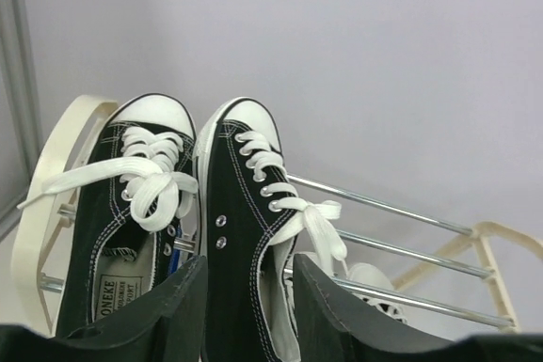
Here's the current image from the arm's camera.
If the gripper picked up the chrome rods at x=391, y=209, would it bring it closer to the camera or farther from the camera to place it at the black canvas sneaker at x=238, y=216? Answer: closer
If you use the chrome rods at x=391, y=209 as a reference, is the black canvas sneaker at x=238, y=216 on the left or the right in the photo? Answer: left
